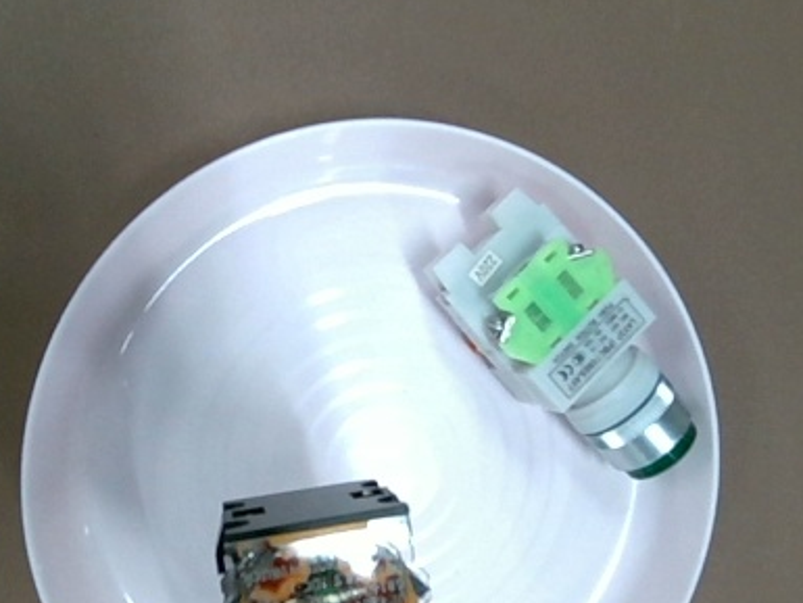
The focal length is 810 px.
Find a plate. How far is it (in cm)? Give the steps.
Pixel: (255, 345)
Edges: (35, 386), (716, 452)
Apparent size = √((716 - 35)² + (452 - 386)²) = 684 px
Real size ≈ 18.0 cm
Depth = focal length × real size / apparent size = 810 × 18.0 / 684 = 21.3 cm
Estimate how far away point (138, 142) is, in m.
0.210
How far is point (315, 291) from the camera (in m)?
0.219
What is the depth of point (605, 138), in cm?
23.5
